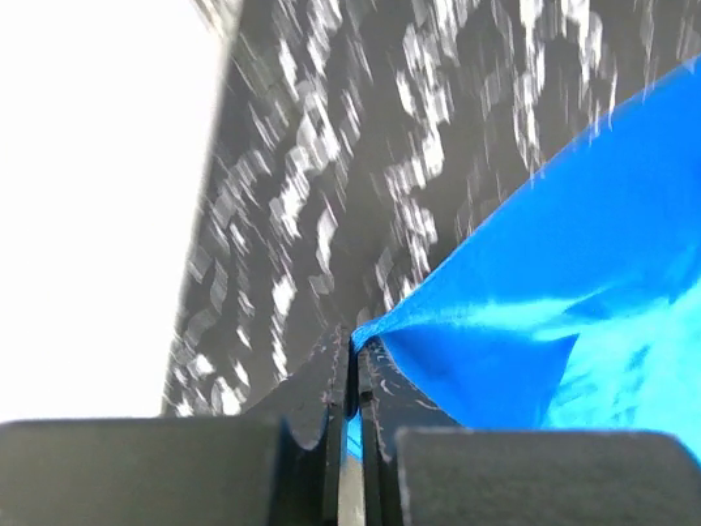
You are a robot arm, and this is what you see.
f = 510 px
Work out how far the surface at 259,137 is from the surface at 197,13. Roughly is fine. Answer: About 22 centimetres, straight-line.
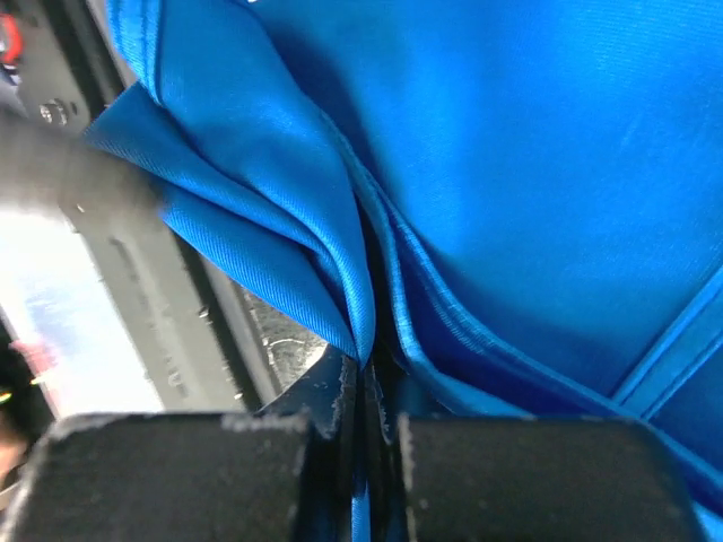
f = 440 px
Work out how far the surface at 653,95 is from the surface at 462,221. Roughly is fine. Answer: About 4 centimetres, straight-line.
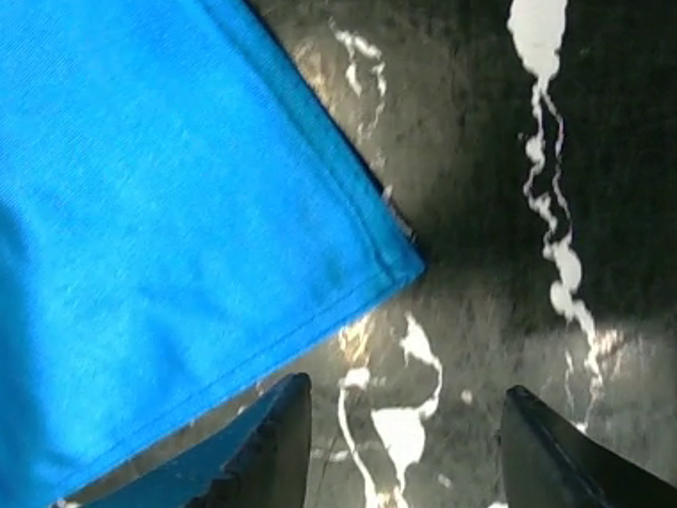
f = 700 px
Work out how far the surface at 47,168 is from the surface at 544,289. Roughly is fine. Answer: About 12 centimetres, straight-line.
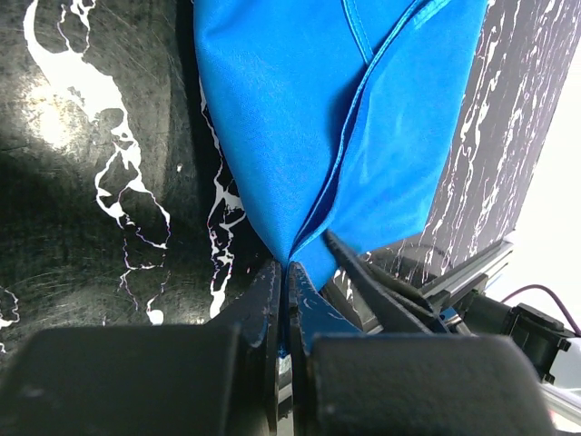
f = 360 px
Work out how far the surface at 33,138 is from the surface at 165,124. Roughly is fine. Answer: About 4 centimetres, straight-line.
